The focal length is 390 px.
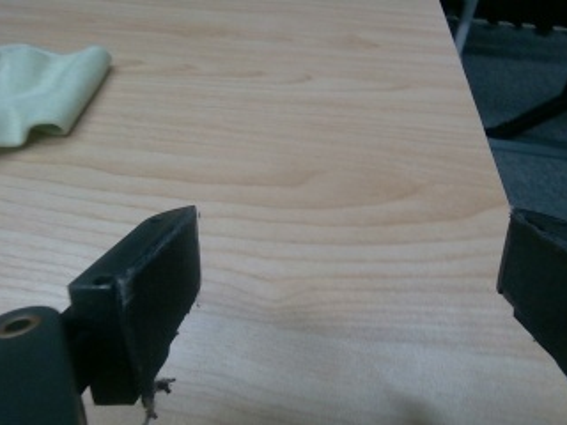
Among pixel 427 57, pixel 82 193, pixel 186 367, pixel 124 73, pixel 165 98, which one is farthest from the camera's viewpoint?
pixel 427 57

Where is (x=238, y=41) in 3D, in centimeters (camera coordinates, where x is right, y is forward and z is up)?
(-3.4, 29.8, 13.1)

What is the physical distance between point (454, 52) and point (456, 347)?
251 millimetres

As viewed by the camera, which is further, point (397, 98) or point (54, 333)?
point (397, 98)

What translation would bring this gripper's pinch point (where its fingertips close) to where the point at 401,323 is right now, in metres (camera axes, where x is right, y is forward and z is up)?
(0.025, 0.024, -0.033)

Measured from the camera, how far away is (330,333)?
5.23 inches

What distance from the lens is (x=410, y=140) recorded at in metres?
0.210

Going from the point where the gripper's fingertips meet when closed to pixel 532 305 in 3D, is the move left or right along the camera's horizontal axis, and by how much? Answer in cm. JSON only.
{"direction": "right", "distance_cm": 3.7}

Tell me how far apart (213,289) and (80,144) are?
4.73 inches

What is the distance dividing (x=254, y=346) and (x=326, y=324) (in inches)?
1.03

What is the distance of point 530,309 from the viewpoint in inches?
3.15

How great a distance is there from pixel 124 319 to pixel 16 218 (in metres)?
0.139

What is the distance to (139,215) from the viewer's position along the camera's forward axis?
6.79 inches

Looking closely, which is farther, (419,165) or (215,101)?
(215,101)

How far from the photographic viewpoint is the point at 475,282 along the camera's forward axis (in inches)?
5.75

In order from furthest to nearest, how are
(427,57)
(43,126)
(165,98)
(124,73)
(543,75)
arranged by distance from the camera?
1. (543,75)
2. (427,57)
3. (124,73)
4. (165,98)
5. (43,126)

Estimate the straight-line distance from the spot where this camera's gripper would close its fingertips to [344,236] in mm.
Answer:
53

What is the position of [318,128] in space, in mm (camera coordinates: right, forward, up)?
(20, 219, 48)

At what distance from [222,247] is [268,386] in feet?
0.197

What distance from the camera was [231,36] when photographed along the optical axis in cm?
30.5

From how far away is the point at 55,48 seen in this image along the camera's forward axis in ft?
0.946

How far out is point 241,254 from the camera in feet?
0.516

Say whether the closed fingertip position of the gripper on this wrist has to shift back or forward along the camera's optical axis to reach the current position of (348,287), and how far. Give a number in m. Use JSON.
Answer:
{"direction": "forward", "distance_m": 0.034}

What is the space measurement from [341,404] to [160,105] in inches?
7.61

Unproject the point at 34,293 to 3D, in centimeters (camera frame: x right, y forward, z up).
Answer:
(-9.0, 14.6, -2.9)

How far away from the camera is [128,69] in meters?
0.266

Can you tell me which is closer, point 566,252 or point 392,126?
point 566,252
